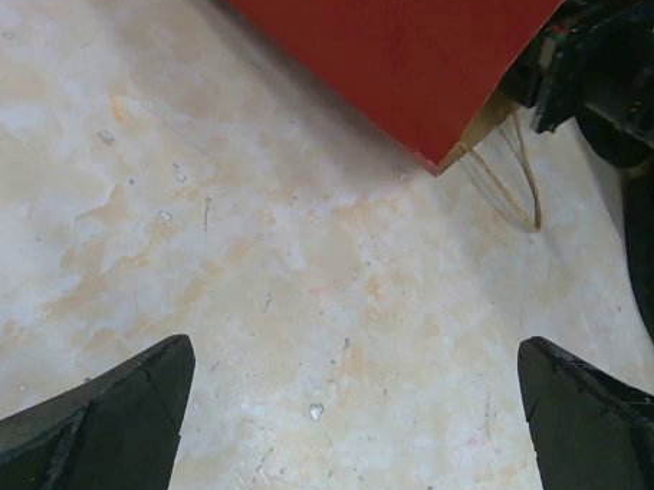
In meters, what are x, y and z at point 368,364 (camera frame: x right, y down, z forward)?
(0.025, 0.070, 0.326)

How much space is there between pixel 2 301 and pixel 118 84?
0.124 metres

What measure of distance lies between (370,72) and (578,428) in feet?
0.756

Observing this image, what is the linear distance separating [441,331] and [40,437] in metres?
0.305

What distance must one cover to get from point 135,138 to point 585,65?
0.887 ft

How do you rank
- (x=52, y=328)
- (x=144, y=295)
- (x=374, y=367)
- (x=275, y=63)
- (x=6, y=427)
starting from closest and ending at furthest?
1. (x=6, y=427)
2. (x=52, y=328)
3. (x=144, y=295)
4. (x=374, y=367)
5. (x=275, y=63)

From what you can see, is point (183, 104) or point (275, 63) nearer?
point (183, 104)

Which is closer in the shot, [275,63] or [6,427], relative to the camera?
[6,427]

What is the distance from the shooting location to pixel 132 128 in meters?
0.294

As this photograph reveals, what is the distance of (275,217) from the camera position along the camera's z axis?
12.69 inches

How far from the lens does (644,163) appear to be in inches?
20.33

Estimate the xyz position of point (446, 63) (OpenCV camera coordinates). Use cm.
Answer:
(5.6, -8.5, 26.6)

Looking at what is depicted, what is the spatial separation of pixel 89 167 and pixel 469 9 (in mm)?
189

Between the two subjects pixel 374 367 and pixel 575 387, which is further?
pixel 374 367

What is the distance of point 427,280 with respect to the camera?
0.369m

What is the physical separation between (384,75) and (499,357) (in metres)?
0.210

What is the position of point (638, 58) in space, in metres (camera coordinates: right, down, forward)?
(0.186, -0.111, 0.331)

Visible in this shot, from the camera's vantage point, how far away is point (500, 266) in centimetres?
41.1

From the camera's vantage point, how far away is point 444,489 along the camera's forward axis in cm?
32.9

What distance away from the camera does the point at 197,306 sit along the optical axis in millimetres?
284

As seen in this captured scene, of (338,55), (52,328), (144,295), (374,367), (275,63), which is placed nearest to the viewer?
(52,328)

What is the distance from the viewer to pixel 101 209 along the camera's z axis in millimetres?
274

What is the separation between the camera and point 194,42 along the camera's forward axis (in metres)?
0.329
